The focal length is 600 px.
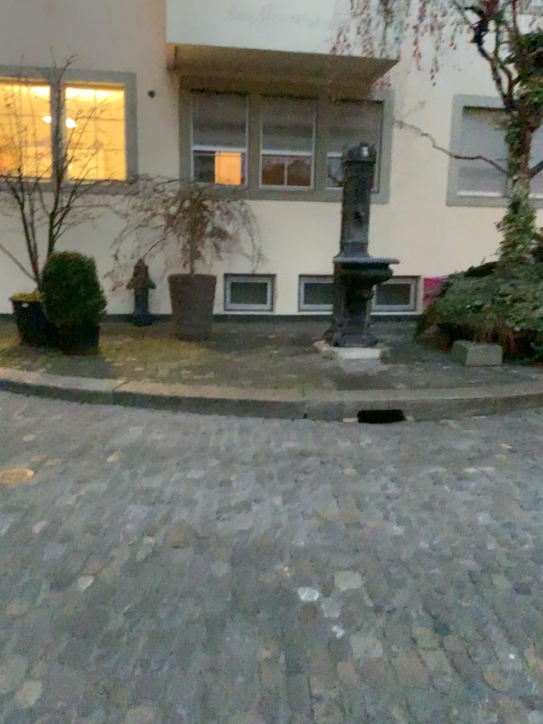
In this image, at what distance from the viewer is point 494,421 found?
4.75 m

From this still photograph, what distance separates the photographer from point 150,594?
2162 millimetres

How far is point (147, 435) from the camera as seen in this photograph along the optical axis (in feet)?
13.1

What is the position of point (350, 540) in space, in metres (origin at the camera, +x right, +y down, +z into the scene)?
(0.35, 0.82, 2.63)

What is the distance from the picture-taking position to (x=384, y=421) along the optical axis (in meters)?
4.70

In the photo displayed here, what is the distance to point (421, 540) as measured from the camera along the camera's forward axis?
8.70 ft

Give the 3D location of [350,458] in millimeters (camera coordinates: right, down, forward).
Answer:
(503, 652, 3754)

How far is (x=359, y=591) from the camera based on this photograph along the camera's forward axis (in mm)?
2238

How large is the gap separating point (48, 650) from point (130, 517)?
93 cm

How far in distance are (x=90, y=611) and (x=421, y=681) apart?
3.61ft

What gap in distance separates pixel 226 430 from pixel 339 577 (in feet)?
6.66

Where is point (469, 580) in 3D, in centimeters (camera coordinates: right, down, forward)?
(78, 89, 235)

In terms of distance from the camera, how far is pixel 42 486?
306cm

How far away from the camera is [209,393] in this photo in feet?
16.2

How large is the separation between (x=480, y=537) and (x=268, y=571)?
1.02 meters

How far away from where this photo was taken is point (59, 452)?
3568 millimetres

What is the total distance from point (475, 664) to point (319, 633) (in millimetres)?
491

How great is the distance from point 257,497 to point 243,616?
1.02 metres
